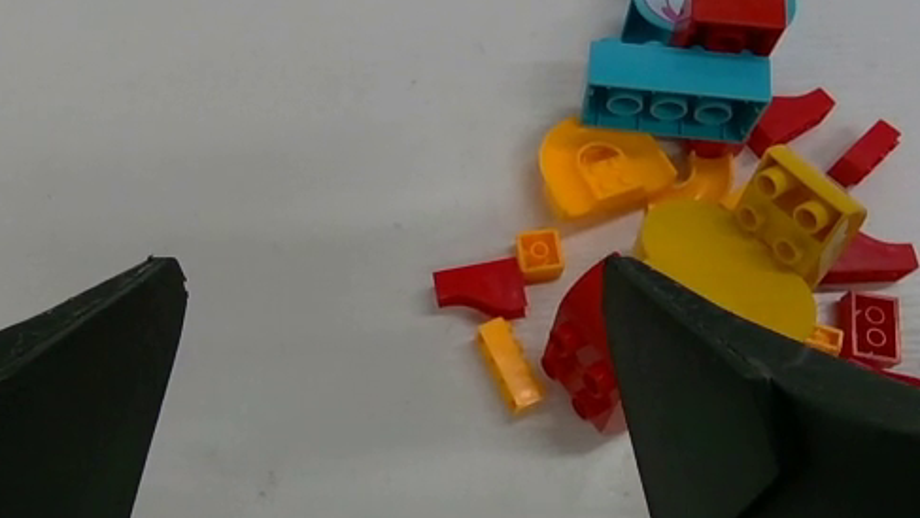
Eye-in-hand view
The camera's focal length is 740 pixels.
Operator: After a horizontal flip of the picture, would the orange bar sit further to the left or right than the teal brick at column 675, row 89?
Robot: right
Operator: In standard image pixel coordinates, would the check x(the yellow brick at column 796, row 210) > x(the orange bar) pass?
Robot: yes
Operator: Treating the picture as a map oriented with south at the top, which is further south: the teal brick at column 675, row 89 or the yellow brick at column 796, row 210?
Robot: the teal brick
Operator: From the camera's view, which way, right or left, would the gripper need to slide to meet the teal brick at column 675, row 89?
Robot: right
